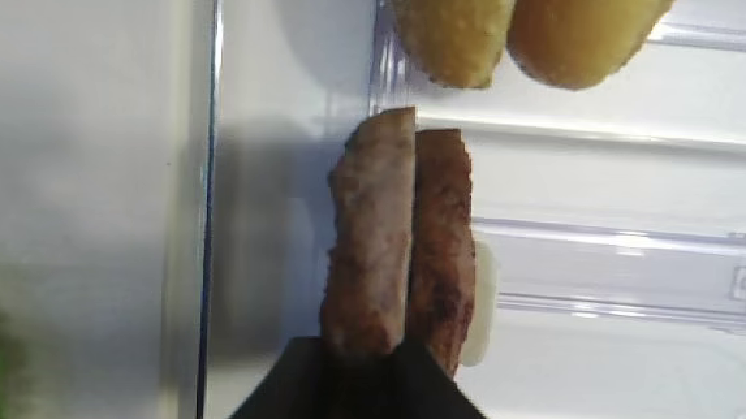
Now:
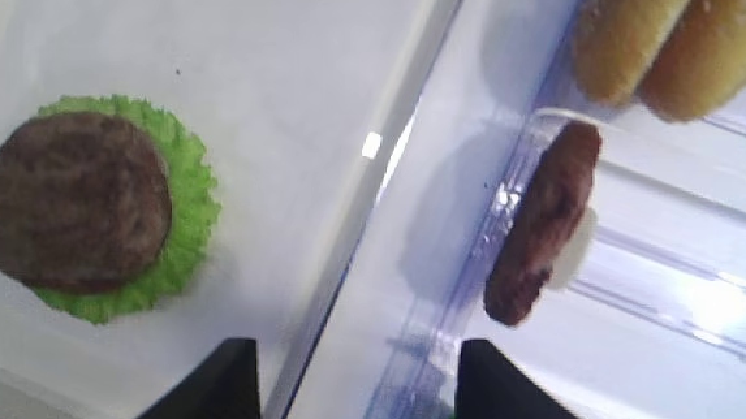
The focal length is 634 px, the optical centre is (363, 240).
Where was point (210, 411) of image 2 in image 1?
on the gripper
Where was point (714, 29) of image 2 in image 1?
out of view
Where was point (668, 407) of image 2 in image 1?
[638, 405]
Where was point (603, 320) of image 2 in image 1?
[537, 328]
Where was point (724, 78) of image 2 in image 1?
[621, 30]
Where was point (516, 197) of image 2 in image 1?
hidden
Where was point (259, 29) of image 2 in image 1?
out of view
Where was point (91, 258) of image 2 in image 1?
out of view
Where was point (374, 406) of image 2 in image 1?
out of view
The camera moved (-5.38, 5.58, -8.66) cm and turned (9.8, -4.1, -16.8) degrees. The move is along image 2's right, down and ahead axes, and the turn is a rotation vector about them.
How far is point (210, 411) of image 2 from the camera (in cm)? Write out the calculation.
Same point in image 1: it moves with the camera, so can't triangulate
Depth by eye ~ 9.1 cm
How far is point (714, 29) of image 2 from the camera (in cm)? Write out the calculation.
Same point in image 1: out of view, so can't triangulate
Depth by eye ~ 22.5 cm
